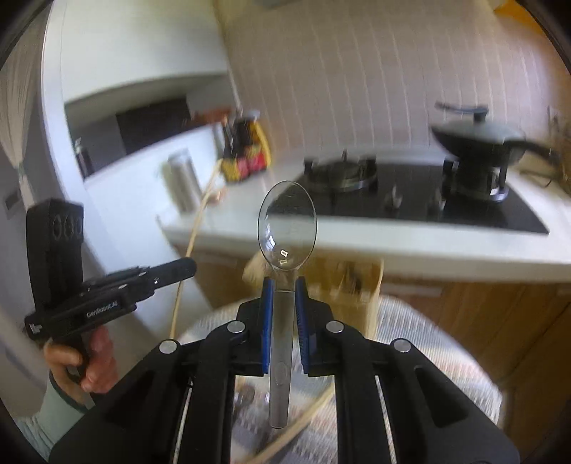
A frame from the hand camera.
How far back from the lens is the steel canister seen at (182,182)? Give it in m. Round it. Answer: About 0.61 meters from the camera.
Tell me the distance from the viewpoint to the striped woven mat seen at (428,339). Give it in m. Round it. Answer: It's 0.26 meters away.
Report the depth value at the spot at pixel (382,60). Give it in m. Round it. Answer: Looks like 0.56 meters.
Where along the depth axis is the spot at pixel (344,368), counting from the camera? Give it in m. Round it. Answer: Somewhere near 0.06 meters.
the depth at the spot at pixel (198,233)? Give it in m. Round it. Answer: 0.55 meters.
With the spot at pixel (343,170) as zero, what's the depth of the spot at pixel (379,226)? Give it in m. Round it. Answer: Roughly -0.20 meters.
